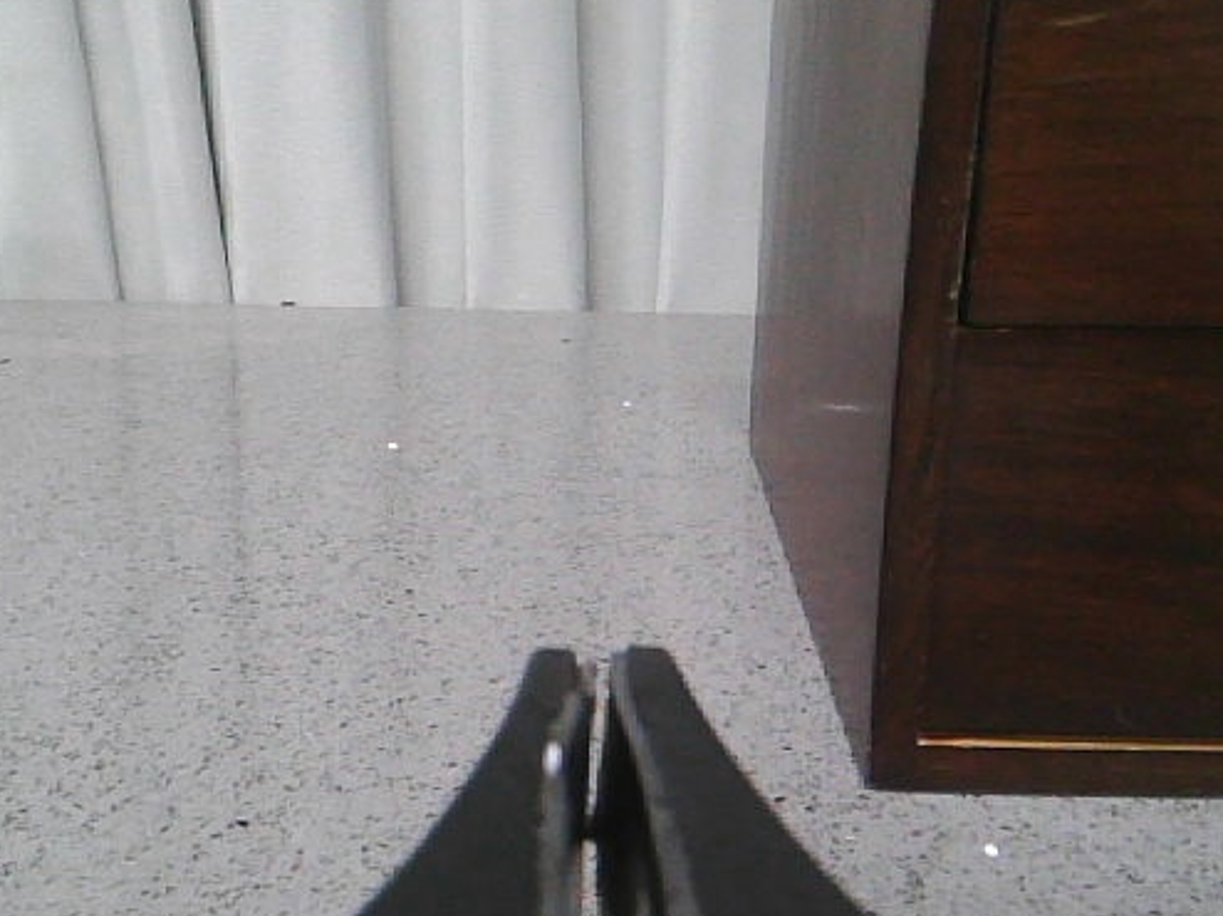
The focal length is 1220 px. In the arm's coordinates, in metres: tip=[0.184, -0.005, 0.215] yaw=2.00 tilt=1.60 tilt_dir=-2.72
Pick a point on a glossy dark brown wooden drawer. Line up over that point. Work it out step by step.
Glossy dark brown wooden drawer: pixel (1154, 129)
Spot straight below the gripper: below the image
Offset right in the image ≈ 0.117 m
Offset up in the image ≈ 0.155 m
Image right, in the arm's axes = (cos(yaw), sin(yaw)) = (cos(2.00), sin(2.00)) = (-0.416, 0.909)
Image up, in the arm's axes = (-sin(yaw), cos(yaw)) = (-0.909, -0.416)
Move = offset right * image right + offset up * image up = 0.117 * (-0.416, 0.909) + 0.155 * (-0.909, -0.416) = (-0.190, 0.042) m
Target = tip + move = (0.184, -0.005) + (-0.190, 0.042) = (-0.006, 0.037) m
Distance to move = sqrt((-0.190)^2 + 0.042^2) = 0.195 m
Lined up before the move (within 0.02 m)? 0.195 >= 0.02, so no
